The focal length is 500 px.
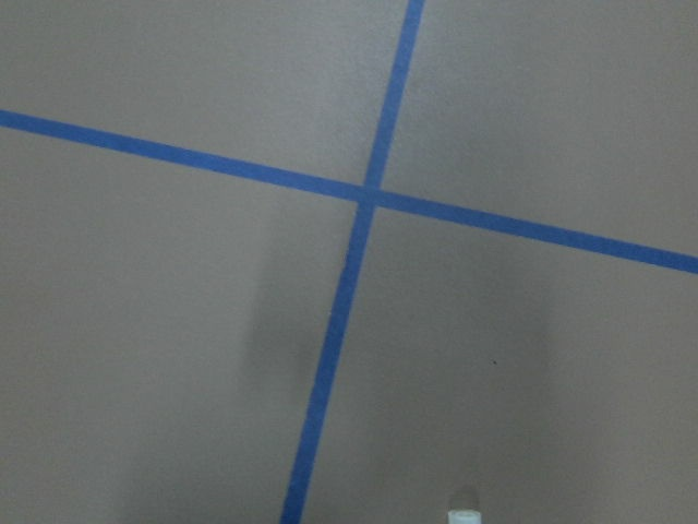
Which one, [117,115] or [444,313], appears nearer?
[444,313]

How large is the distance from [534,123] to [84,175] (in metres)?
0.264

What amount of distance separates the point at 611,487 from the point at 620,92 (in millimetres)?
227

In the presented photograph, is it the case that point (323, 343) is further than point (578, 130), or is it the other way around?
point (578, 130)

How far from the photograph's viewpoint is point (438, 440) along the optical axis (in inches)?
10.25

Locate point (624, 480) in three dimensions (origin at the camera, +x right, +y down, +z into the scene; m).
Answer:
(0.142, 0.114, 0.258)

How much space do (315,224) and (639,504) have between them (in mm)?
224

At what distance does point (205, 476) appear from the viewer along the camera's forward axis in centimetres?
25.4

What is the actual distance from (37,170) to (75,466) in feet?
0.537

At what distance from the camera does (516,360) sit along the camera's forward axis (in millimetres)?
270

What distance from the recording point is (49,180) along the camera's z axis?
285 mm

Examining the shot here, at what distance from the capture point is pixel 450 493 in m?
0.255

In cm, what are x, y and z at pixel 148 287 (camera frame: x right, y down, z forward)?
(-10.9, 1.5, 27.4)

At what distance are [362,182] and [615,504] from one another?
21.5cm

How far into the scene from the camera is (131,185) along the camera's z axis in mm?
286

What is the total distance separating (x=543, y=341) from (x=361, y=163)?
14.2cm

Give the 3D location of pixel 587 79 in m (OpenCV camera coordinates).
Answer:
(0.146, -0.111, 0.308)

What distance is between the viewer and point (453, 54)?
1.014ft

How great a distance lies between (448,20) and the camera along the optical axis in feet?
1.031

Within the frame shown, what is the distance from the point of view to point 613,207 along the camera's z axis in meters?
0.290

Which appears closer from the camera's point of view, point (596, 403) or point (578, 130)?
point (596, 403)
